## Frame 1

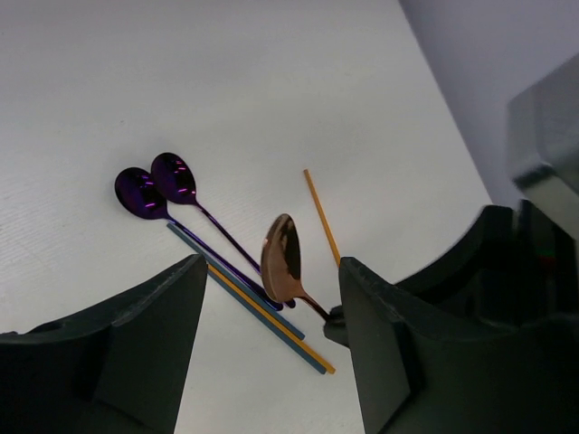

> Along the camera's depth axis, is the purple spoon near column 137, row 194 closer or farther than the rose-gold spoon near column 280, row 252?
farther
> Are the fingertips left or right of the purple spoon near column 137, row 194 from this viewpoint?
right
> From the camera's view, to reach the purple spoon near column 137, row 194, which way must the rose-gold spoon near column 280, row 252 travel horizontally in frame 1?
left
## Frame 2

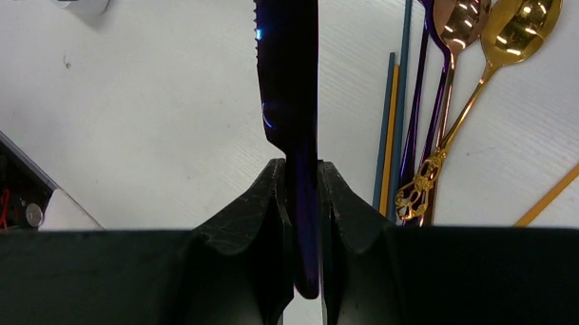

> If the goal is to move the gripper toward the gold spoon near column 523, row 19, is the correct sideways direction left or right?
right
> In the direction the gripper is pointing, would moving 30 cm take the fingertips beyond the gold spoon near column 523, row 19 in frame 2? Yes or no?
yes
